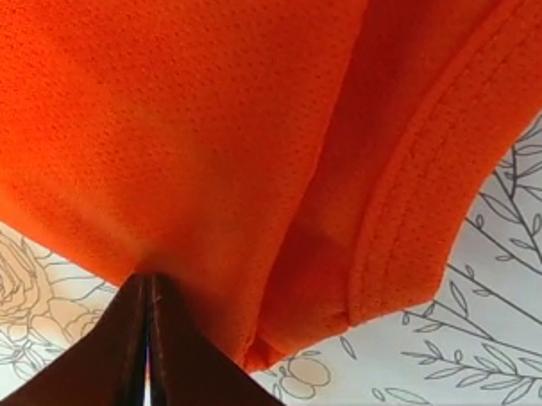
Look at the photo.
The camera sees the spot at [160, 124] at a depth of 0.12 m.
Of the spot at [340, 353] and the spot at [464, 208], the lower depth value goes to the spot at [464, 208].
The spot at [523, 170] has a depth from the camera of 0.12 m.
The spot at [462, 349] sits 0.15 m from the camera.
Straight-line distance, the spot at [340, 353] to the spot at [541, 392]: 0.04 m.
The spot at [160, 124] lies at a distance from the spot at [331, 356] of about 0.07 m.
